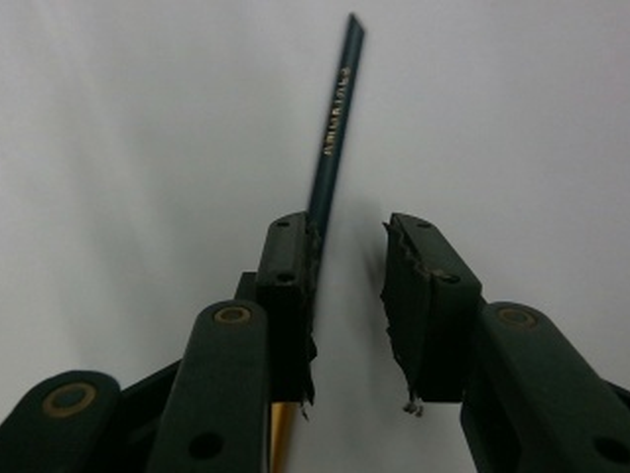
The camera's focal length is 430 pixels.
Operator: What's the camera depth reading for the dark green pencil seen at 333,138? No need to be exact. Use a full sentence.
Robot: Relative to the camera, the dark green pencil seen at 333,138 sits at a depth of 0.12 m.
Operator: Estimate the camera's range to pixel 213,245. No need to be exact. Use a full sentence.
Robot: Pixel 213,245 sits 0.13 m from the camera.
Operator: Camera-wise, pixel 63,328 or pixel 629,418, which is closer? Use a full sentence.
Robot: When pixel 63,328 and pixel 629,418 are compared by distance to the camera, the closer is pixel 629,418.
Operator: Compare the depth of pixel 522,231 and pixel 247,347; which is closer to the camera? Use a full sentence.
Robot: Weighing pixel 522,231 against pixel 247,347 for camera distance, the nearer is pixel 247,347.
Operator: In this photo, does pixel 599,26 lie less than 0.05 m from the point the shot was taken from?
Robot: no
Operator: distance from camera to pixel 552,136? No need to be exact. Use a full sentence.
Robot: The camera's distance to pixel 552,136 comes out to 0.11 m.
